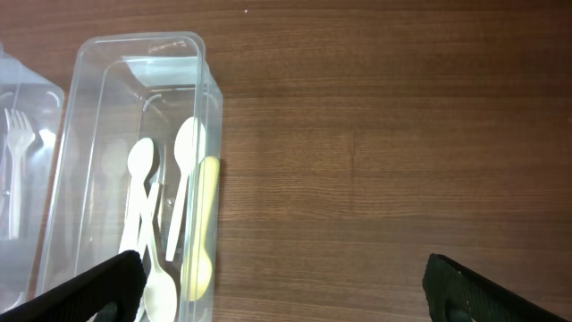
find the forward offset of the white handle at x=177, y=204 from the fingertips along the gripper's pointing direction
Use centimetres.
21.9 centimetres.
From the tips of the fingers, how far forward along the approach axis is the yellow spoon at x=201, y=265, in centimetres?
16.8 centimetres.
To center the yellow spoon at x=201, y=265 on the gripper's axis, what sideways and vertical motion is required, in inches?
Left 3.6 inches, down 6.5 inches.
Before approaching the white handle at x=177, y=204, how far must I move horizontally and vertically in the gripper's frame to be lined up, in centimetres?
Left 12.8 centimetres, down 12.0 centimetres.
